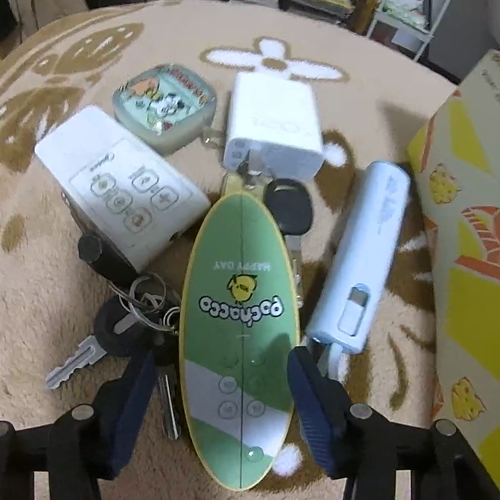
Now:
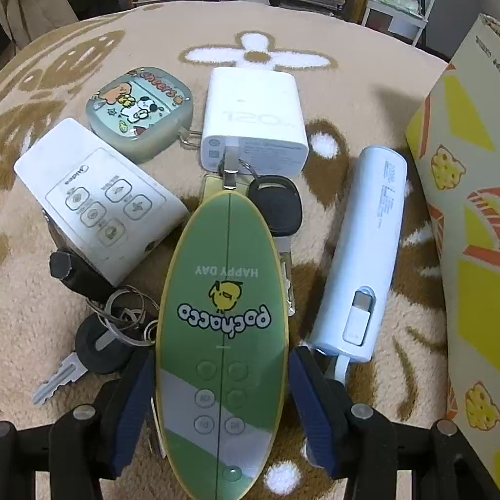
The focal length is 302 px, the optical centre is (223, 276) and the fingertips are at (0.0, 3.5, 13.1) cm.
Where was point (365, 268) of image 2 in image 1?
[363, 268]
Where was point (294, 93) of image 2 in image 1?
[312, 104]
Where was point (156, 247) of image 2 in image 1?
[179, 238]
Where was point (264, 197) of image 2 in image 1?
[280, 199]
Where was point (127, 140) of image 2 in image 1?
[153, 133]
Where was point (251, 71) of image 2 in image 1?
[273, 79]
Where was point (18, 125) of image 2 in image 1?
[32, 108]
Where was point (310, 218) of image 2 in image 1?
[319, 220]
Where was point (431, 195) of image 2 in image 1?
[428, 208]
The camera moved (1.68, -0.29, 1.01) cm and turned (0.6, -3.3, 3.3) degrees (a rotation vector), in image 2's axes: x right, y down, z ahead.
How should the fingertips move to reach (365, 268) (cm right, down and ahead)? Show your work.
Match in image 1: (363, 268)
Lens distortion: too large to triangulate
Depth by eye ≈ 12.0 cm
Right of the camera ≈ 6.1 cm
Down from the camera ≈ -0.3 cm
Offset = (right, down, depth) − fingertips = (6.1, -0.3, 12.0) − (0.0, 3.5, 13.1) = (6.1, -3.8, -1.1) cm
Between the fingers? no
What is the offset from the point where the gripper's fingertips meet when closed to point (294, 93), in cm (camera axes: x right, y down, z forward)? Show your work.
Match in image 1: (312, 104)
Lens distortion: too large to triangulate
Depth by eye ≈ 14.2 cm
Right of the camera ≈ 4.0 cm
Down from the camera ≈ -10.2 cm
Offset = (right, down, depth) − fingertips = (4.0, -10.2, 14.2) − (0.0, 3.5, 13.1) = (4.0, -13.7, 1.1) cm
Between the fingers? no
